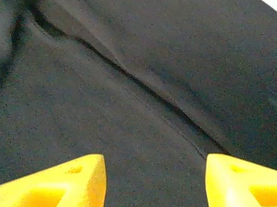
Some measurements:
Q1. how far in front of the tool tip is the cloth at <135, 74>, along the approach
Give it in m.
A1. 0.145 m.

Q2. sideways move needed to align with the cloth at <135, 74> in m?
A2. Left 0.015 m.

